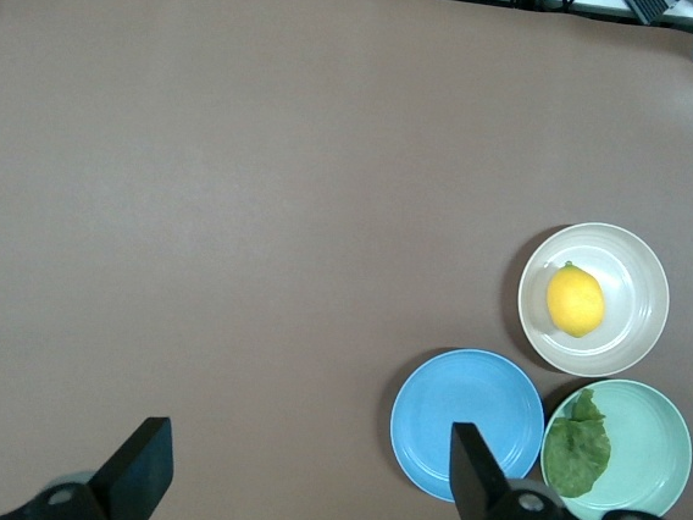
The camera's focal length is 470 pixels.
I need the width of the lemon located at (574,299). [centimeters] I'd say 7.2 centimeters.
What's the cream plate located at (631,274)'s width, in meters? Approximately 0.199 meters.
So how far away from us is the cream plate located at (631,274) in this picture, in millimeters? About 618 millimeters.
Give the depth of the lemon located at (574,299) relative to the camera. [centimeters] It's roughly 57.0 centimeters from the lens.
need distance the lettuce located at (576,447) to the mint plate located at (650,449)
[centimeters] Around 10.7 centimeters.
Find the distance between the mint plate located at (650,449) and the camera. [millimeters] The mint plate located at (650,449) sits about 624 millimeters away.
